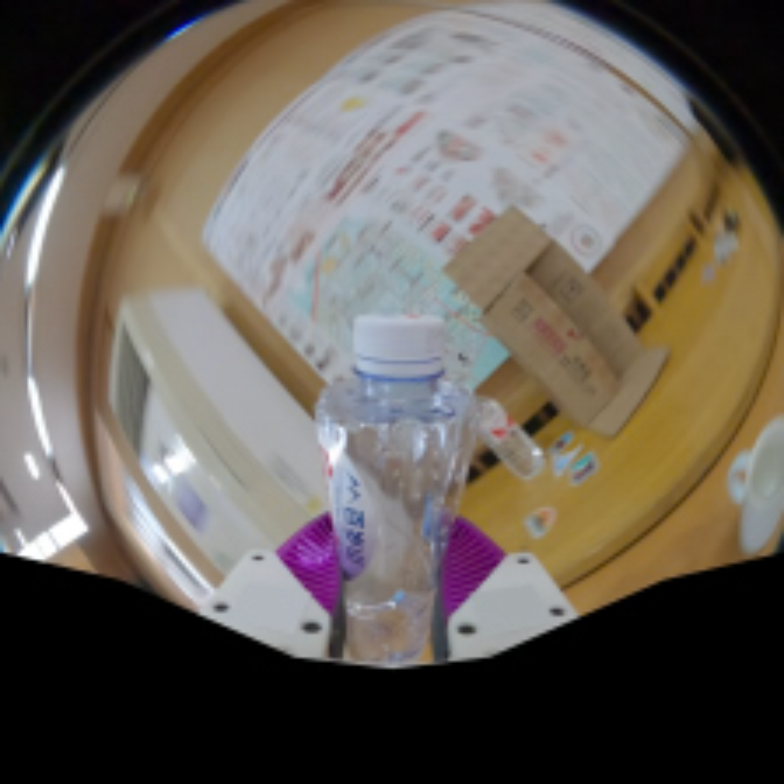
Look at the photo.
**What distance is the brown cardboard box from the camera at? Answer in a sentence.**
The z-distance from the camera to the brown cardboard box is 476mm.

